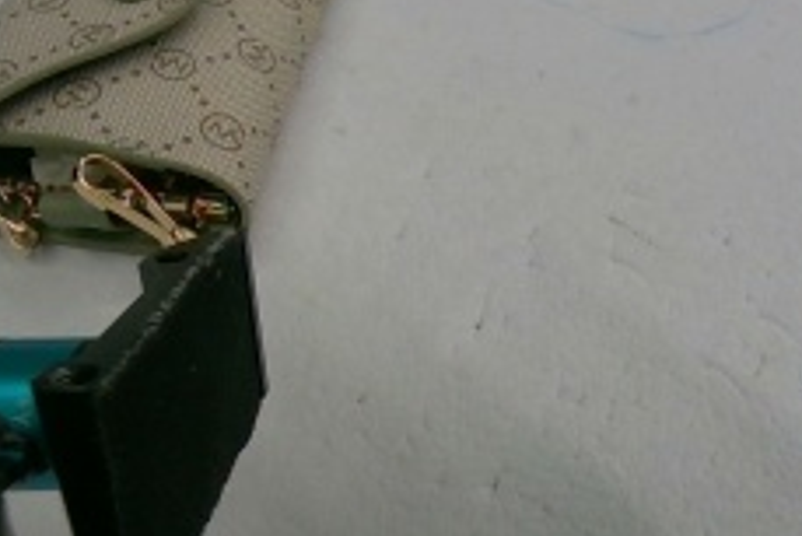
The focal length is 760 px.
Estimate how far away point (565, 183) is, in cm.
17.7
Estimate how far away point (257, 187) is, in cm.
15.1
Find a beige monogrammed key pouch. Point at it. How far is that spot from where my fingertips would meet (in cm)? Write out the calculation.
Where the fingertips would meet: pixel (535, 359), depth ≈ 11.2 cm
Beige monogrammed key pouch: pixel (92, 141), depth ≈ 13.6 cm
Ahead = object depth − fingertip depth = 13.6 − 11.2 = 2.4 cm
Right of the fingertips ≈ -7.7 cm
Down from the fingertips ≈ -3.7 cm
Total distance = √(ahead² + right² + down²) = √(2.4² + (-7.7)² + (-3.7)²) = 8.9 cm
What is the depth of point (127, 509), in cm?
7.3
